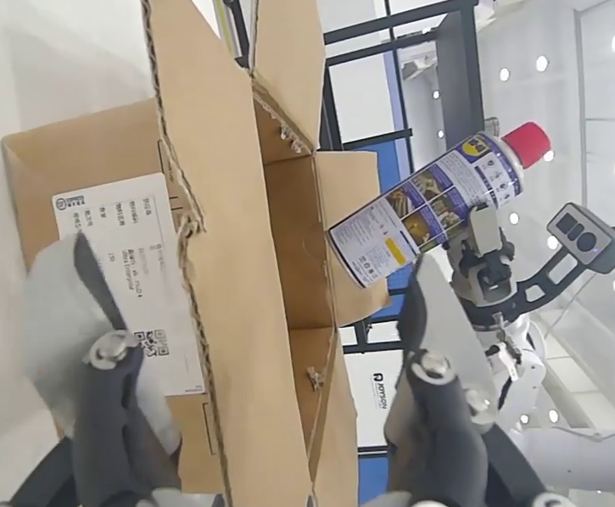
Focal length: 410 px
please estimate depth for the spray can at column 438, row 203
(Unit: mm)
338 millimetres from the camera.
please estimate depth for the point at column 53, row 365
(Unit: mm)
84 millimetres from the camera.
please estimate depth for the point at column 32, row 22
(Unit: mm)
268 millimetres from the camera.
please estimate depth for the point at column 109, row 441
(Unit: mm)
71 millimetres from the camera.
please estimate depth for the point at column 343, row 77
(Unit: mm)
2839 millimetres from the camera.
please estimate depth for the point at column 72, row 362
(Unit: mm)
86 millimetres from the camera.
